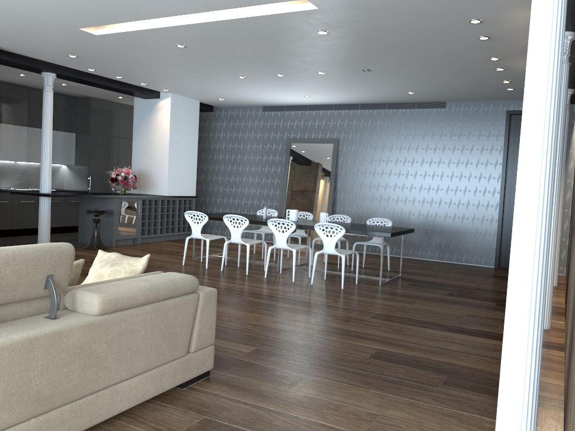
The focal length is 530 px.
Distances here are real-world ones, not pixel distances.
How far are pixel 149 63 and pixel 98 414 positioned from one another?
249 inches

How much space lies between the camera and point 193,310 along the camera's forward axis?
10.6 feet

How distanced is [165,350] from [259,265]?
17.1 feet

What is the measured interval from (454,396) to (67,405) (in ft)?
7.49

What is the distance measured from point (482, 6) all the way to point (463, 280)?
14.3 feet

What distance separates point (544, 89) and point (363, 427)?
1.96 metres

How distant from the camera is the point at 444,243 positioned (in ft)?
32.4

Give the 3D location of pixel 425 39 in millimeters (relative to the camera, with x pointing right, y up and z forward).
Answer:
(1545, 1974, 5879)

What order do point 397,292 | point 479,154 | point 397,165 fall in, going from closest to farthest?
point 397,292
point 479,154
point 397,165

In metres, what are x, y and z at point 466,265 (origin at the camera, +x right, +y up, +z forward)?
(3.24, -0.91, 9.50)

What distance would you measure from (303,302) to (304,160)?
572 centimetres

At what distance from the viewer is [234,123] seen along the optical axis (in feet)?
39.4

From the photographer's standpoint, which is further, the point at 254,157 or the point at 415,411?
the point at 254,157

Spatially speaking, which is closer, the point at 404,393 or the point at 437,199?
the point at 404,393

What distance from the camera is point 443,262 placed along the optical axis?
32.2 feet

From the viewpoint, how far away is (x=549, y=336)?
4934mm

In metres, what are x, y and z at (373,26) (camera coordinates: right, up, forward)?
(0.90, 1.99, 5.51)

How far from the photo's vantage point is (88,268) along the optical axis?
7190 millimetres

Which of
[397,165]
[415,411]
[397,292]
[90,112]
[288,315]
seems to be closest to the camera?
[415,411]

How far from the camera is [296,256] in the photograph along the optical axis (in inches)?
373

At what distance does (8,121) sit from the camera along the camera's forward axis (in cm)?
1038

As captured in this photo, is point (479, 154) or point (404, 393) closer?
point (404, 393)

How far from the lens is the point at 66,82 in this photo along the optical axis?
992cm
